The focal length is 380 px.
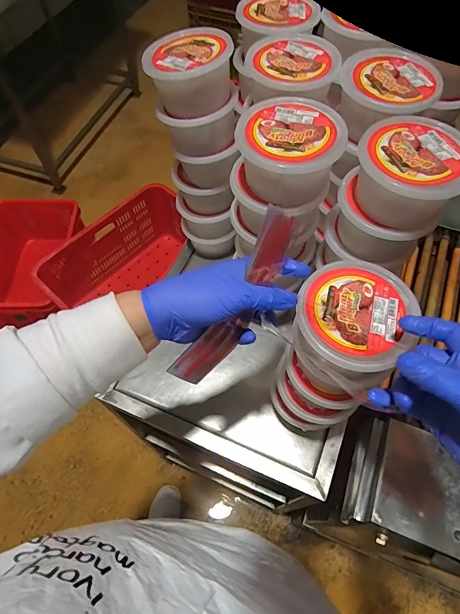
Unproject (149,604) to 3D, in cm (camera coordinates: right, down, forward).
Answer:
(-3.8, 14.0, 18.0)

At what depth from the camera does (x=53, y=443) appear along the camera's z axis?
136.2 centimetres

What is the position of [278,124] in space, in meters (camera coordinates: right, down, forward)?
(0.054, -0.202, 0.422)

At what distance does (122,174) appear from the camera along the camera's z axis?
7.003 ft

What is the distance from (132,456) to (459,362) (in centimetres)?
128.1

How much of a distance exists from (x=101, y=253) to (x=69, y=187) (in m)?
0.97

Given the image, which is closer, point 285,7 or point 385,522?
point 385,522

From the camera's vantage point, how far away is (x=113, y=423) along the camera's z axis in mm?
1404

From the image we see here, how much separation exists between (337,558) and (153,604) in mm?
1259

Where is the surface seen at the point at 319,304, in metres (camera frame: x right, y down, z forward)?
(0.089, -0.002, 0.380)

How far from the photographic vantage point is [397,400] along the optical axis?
0.30 metres

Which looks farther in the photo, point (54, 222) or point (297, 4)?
point (54, 222)

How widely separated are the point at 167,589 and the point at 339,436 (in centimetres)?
47.4

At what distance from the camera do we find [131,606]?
0.17 m

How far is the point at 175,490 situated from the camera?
1.24 m

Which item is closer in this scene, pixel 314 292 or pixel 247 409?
pixel 314 292

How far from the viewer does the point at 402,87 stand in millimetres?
453

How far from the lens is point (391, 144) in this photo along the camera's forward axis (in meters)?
0.40

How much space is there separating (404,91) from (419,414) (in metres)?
0.37

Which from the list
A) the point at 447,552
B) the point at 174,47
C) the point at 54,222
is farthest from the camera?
the point at 54,222

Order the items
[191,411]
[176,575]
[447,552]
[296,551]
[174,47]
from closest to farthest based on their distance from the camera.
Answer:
1. [176,575]
2. [447,552]
3. [174,47]
4. [191,411]
5. [296,551]

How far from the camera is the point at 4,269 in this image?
5.363 feet

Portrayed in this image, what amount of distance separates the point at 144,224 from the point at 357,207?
108.4 centimetres
